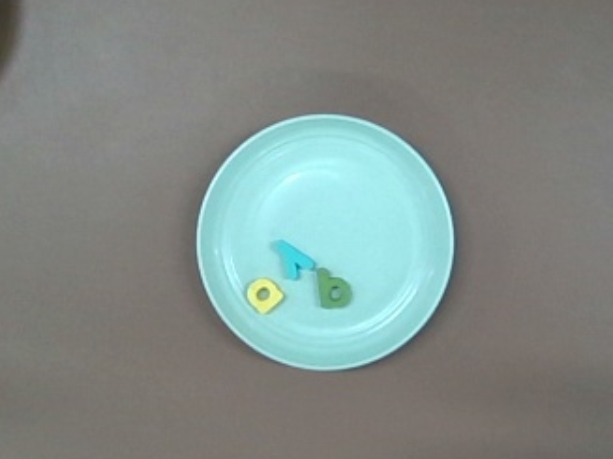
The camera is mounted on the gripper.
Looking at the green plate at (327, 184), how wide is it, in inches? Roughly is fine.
8 inches
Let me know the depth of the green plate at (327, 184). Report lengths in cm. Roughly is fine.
58 centimeters
